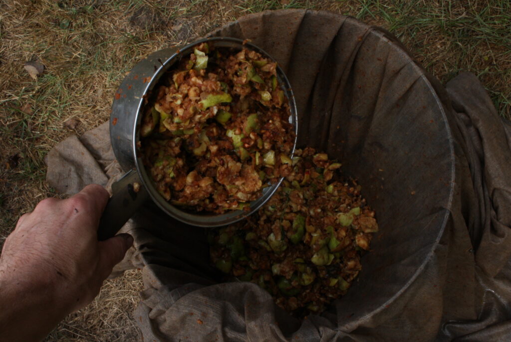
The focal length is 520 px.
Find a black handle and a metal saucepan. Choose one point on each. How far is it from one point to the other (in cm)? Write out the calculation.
Black handle: pixel (122, 205), depth ≈ 51.0 cm
Metal saucepan: pixel (129, 140), depth ≈ 48.9 cm
Offset in the image plane ≈ 6.4 cm
Depth offset = 51.0 - 48.9 = 2.1 cm
Straight-line distance = sqrt(offset in the image plane^2 + depth offset^2) = sqrt(6.4^2 + 2.1^2) = 6.7 cm
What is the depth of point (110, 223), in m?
0.512
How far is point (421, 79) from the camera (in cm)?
61.4
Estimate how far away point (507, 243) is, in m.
0.630
